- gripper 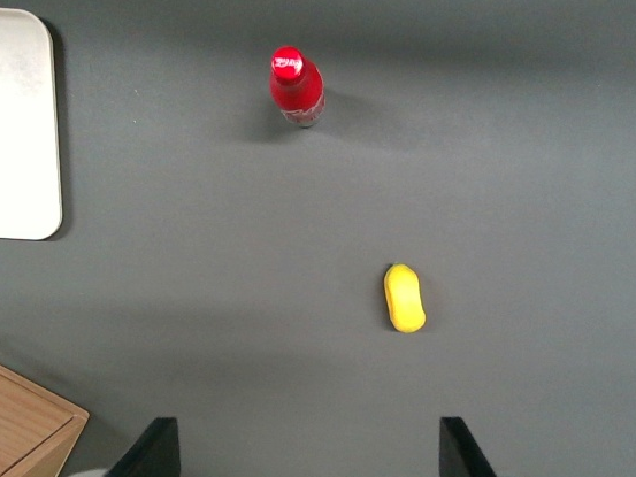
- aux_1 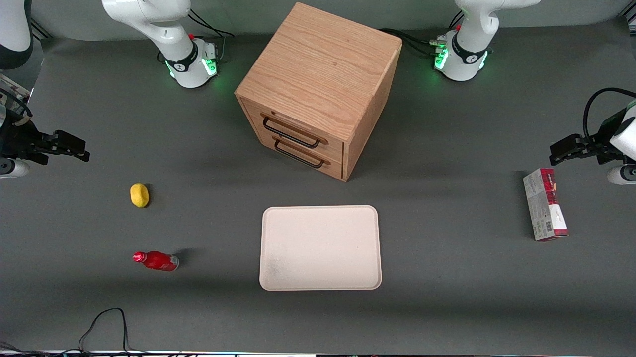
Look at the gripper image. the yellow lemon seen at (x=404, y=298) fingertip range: 15.3 inches
